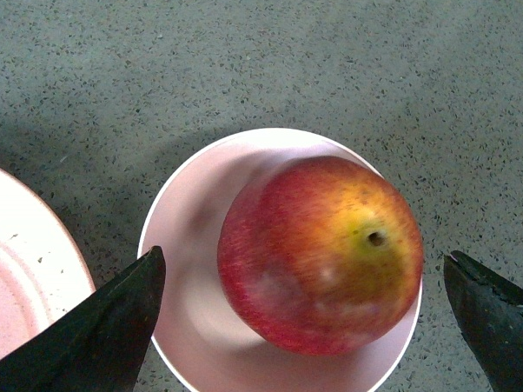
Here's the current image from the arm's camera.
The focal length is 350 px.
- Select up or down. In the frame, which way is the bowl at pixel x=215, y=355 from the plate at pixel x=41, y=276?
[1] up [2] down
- 2
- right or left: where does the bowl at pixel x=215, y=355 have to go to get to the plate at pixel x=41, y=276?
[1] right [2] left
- 2
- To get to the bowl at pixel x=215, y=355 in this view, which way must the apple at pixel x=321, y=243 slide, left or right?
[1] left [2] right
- 1
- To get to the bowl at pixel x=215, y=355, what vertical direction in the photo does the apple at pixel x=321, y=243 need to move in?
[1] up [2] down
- 2
